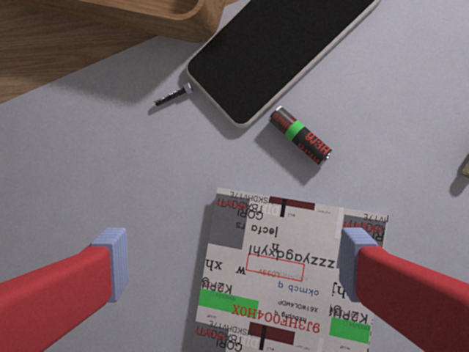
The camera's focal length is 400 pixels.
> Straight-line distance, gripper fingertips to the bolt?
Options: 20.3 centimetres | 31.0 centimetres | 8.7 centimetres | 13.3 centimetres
20.3 centimetres
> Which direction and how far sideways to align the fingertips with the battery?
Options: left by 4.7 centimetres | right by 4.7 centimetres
right by 4.7 centimetres
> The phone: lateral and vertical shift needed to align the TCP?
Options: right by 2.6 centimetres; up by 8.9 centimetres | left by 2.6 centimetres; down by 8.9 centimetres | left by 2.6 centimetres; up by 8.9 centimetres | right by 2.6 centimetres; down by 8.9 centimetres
right by 2.6 centimetres; up by 8.9 centimetres
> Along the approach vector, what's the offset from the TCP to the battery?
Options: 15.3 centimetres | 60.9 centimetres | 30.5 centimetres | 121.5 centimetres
15.3 centimetres
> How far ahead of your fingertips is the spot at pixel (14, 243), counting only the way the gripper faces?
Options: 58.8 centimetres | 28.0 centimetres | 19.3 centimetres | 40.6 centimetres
19.3 centimetres
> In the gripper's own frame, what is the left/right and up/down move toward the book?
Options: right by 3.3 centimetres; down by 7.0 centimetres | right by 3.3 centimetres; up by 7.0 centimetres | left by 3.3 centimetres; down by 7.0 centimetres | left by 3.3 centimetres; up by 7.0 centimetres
right by 3.3 centimetres; down by 7.0 centimetres
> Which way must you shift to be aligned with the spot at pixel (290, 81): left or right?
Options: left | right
right
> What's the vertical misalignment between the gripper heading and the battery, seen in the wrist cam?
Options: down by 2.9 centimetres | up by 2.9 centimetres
up by 2.9 centimetres
